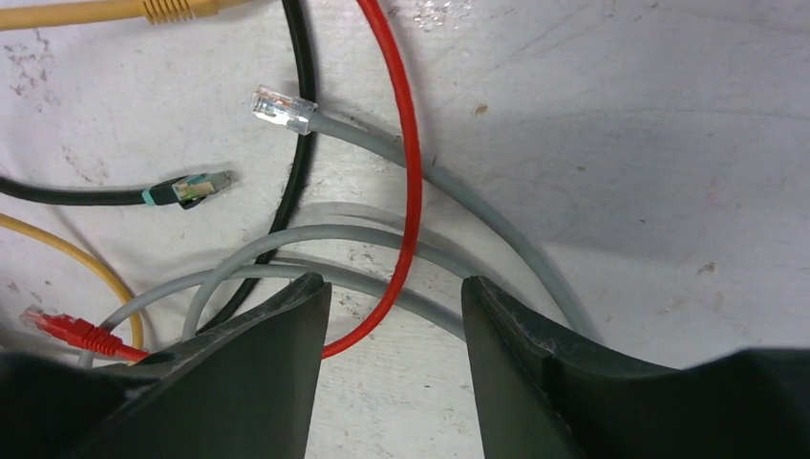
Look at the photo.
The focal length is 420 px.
In the approach direction, what's the distance between the fingertips and the red plug? Tell me briefly.
Answer: About 1.6 centimeters along the axis.
If you want to line up with the red plug, is it a left or a right move? Tell me briefly.
Answer: The red plug? left.
